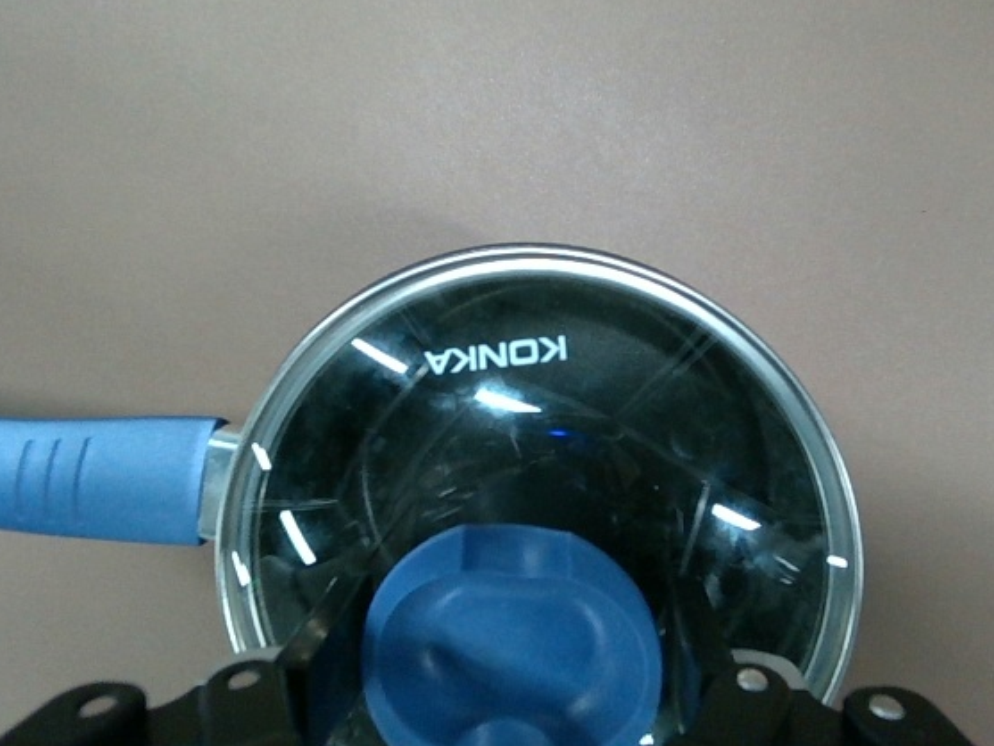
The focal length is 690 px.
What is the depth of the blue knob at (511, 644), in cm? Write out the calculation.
Real size ≈ 5.8 cm
Edge pixels: (363, 644), (659, 644)
Size in pixels = 659 - 363 = 296 px
Depth = focal length * real size / size in pixels = 690 * 5.8 / 296 = 13.5 cm
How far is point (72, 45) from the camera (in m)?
0.264
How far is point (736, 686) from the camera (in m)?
0.109
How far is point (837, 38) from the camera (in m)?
0.248
